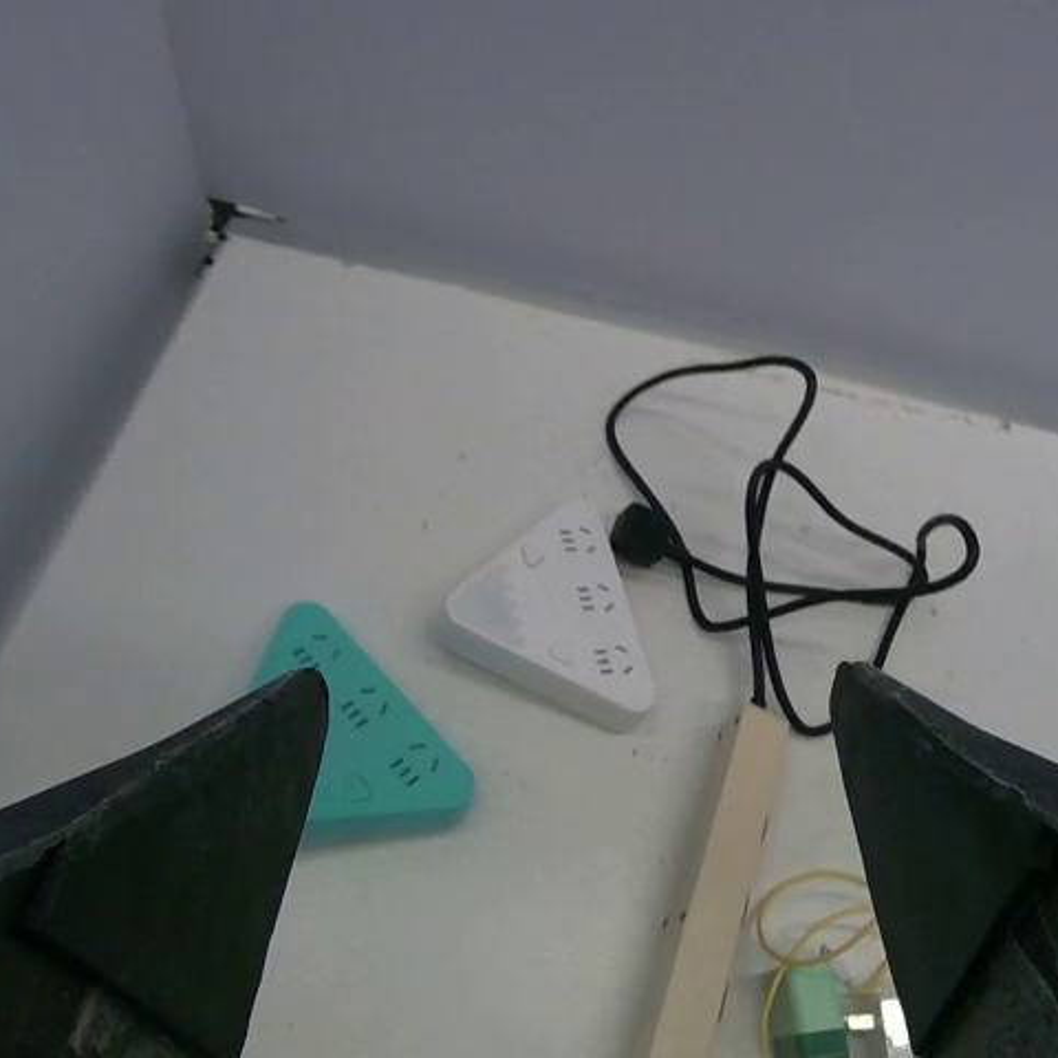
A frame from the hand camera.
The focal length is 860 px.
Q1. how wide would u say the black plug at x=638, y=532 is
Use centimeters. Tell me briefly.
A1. 3.9 centimetres wide.

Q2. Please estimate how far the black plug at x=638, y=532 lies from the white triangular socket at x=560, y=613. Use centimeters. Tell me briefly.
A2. The distance is about 8.3 centimetres.

